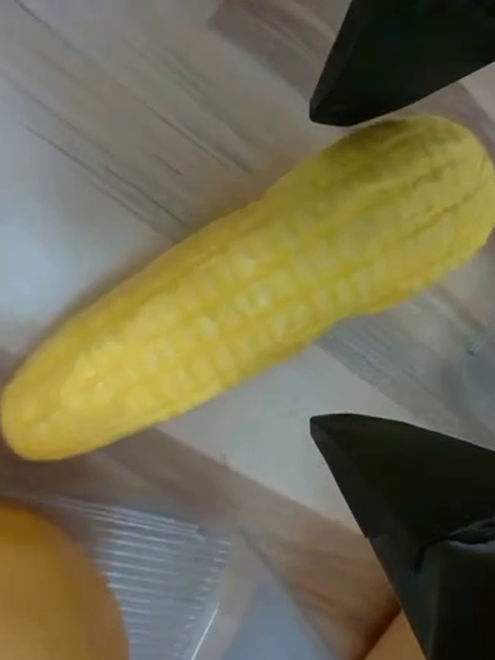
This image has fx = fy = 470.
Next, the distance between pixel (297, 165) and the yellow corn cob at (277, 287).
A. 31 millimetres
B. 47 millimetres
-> B. 47 millimetres
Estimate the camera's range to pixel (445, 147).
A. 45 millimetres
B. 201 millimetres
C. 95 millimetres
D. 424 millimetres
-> C. 95 millimetres
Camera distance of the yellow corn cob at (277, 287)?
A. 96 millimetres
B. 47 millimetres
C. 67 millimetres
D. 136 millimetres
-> A. 96 millimetres
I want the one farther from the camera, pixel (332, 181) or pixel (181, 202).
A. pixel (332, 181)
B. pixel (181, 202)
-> B. pixel (181, 202)
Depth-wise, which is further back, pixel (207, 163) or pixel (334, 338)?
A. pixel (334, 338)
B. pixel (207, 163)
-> A. pixel (334, 338)
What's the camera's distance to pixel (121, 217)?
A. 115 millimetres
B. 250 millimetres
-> A. 115 millimetres
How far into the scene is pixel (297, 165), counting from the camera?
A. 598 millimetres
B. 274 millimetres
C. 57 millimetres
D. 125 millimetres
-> D. 125 millimetres
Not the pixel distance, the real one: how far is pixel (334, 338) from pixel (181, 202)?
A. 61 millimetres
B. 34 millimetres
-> A. 61 millimetres
